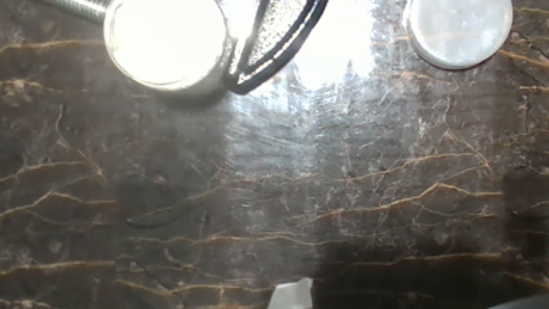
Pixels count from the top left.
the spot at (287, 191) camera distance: 16.6 in
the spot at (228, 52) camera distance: 15.1 in
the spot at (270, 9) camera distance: 15.8 in
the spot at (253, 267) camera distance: 16.7 in
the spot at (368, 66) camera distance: 16.3 in
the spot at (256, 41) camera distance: 15.8 in
